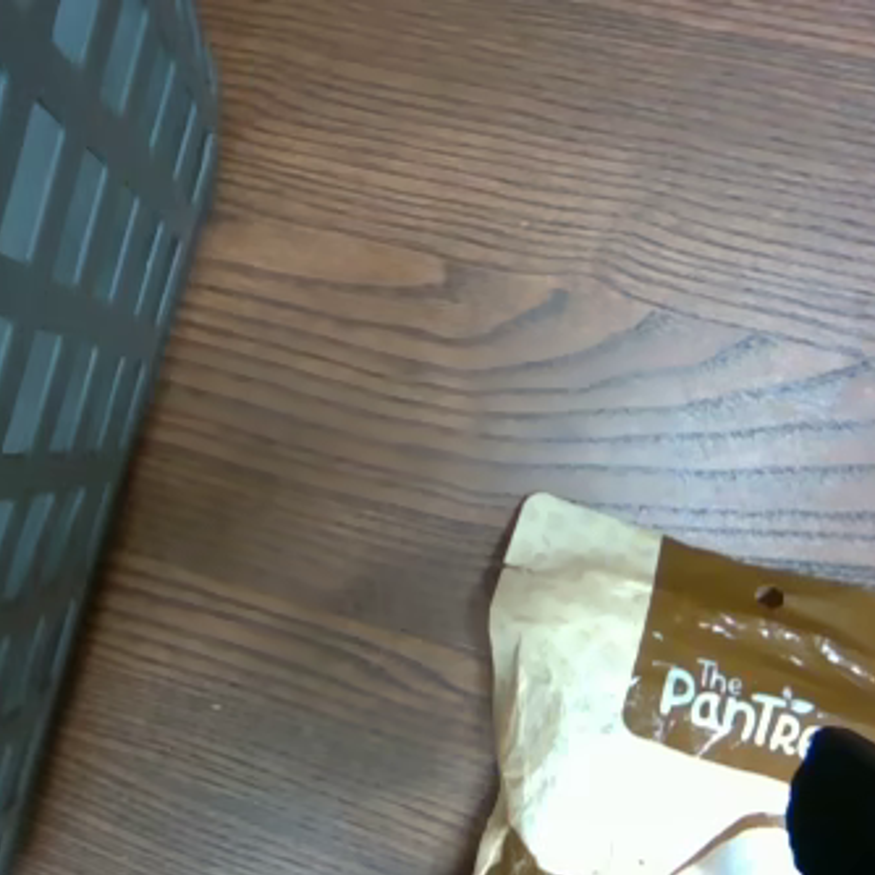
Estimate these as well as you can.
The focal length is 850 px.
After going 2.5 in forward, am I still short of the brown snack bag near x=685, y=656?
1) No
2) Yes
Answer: 2
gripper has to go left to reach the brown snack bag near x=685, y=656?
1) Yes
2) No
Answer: 2
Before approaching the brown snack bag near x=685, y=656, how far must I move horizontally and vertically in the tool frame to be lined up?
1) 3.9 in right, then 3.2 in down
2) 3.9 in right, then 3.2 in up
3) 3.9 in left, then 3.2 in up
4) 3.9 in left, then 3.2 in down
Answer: 1
